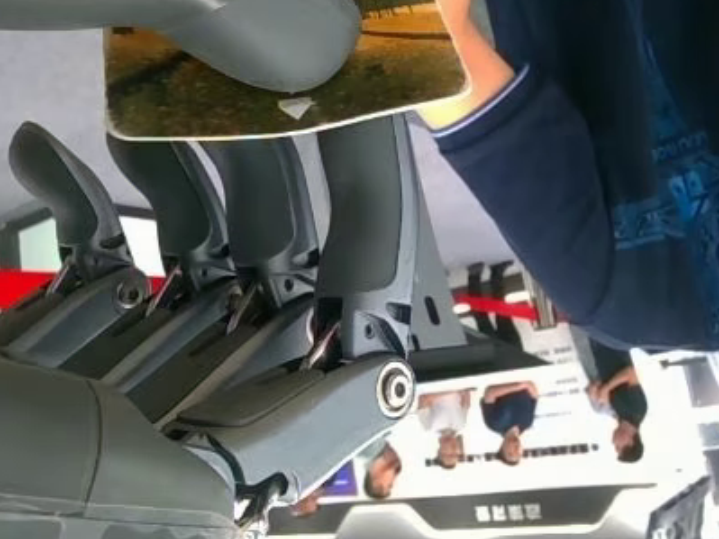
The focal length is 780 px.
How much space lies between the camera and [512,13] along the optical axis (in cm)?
53.2

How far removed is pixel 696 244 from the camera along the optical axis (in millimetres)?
476

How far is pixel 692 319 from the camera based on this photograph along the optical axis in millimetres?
480

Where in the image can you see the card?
(399, 60)

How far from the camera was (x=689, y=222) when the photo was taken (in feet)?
1.560

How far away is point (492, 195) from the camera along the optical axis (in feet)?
1.492

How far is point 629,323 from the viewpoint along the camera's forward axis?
0.485 m

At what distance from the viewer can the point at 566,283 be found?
1.559 ft

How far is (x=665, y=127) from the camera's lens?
0.483m
